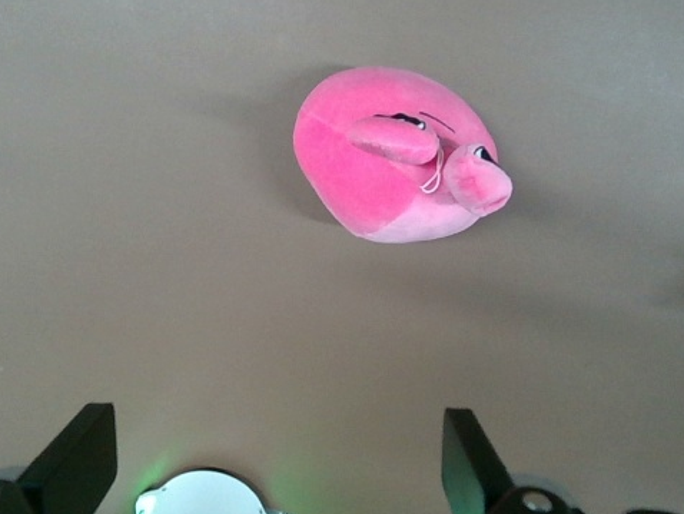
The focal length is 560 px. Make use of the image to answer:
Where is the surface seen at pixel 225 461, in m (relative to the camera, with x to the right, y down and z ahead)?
(-0.145, 0.252, 0.688)

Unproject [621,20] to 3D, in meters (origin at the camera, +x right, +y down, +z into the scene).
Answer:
(0.258, -0.218, 0.511)

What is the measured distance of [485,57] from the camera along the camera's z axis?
0.524 metres

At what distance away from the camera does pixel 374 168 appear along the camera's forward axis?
0.424 metres

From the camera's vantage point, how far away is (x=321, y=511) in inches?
27.97

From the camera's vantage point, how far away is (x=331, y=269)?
60.0 centimetres

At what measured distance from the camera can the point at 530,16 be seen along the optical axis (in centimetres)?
51.1

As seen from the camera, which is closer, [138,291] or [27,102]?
[27,102]

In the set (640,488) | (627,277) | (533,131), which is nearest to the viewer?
(533,131)

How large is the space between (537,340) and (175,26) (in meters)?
0.500

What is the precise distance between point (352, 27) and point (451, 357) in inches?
14.42

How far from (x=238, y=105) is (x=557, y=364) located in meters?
0.446

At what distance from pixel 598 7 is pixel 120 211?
0.511 metres

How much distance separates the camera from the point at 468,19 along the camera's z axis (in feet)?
1.682

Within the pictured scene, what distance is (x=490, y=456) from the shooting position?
0.128 metres

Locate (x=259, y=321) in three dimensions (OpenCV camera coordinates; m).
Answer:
(-0.093, 0.072, 0.622)

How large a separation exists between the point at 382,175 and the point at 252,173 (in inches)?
7.44

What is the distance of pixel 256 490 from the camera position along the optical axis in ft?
2.301

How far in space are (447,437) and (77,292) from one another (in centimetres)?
56.8

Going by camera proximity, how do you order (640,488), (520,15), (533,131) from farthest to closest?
(640,488), (533,131), (520,15)

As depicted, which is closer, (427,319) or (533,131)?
(533,131)

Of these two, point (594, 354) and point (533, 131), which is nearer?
point (533, 131)

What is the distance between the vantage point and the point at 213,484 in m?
0.680
